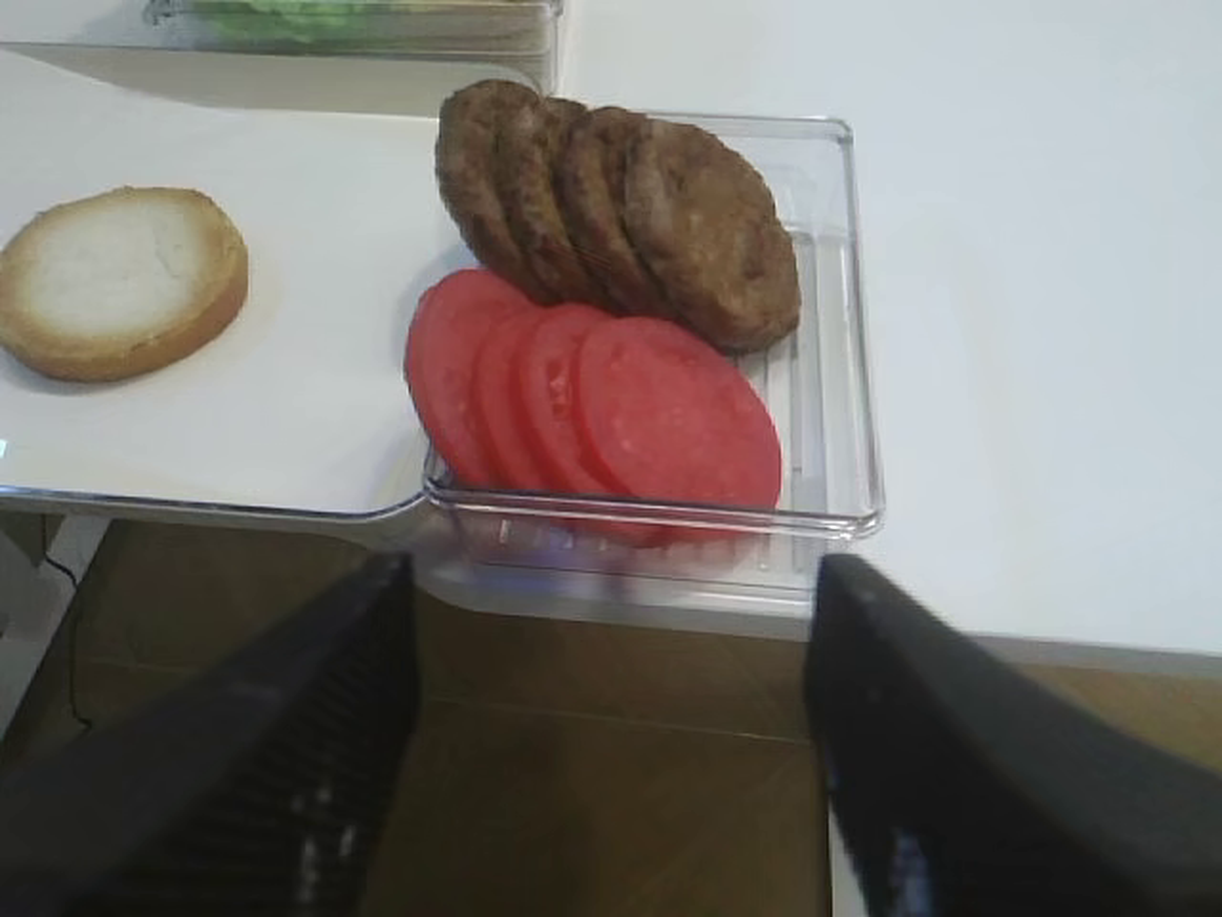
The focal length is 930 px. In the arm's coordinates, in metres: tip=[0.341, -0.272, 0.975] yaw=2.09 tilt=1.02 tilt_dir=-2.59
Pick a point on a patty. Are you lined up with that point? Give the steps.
Patty: pixel (613, 222)
Where the gripper would land if it went straight down: (640, 883)
Gap right in the picture ~ -0.005 m
Gap up in the picture ~ 0.196 m
Picture right, in the arm's axes = (cos(yaw), sin(yaw)) = (cos(2.09), sin(2.09)) = (-0.496, 0.868)
Picture up, in the arm's axes = (-sin(yaw), cos(yaw)) = (-0.868, -0.496)
Move = gap right * picture right + gap up * picture up = -0.005 * (-0.496, 0.868) + 0.196 * (-0.868, -0.496) = (-0.168, -0.102) m
Target = tip + move = (0.341, -0.272) + (-0.168, -0.102) = (0.173, -0.374) m
Distance to move = sqrt((-0.168)**2 + (-0.102)**2) = 0.197 m
Lined up (within 0.02 m)? 0.197 >= 0.02, so no
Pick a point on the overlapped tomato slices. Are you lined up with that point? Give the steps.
Overlapped tomato slices: pixel (596, 405)
Where the gripper would land if it went straight down: (640, 883)
Gap right in the picture ~ -0.011 m
Gap up in the picture ~ 0.124 m
Picture right, in the arm's axes = (cos(yaw), sin(yaw)) = (cos(2.09), sin(2.09)) = (-0.496, 0.868)
Picture up, in the arm's axes = (-sin(yaw), cos(yaw)) = (-0.868, -0.496)
Move = gap right * picture right + gap up * picture up = -0.011 * (-0.496, 0.868) + 0.124 * (-0.868, -0.496) = (-0.102, -0.071) m
Target = tip + move = (0.341, -0.272) + (-0.102, -0.071) = (0.239, -0.343) m
Distance to move = sqrt((-0.102)**2 + (-0.071)**2) = 0.124 m
Lined up (within 0.02 m)? 0.124 >= 0.02, so no
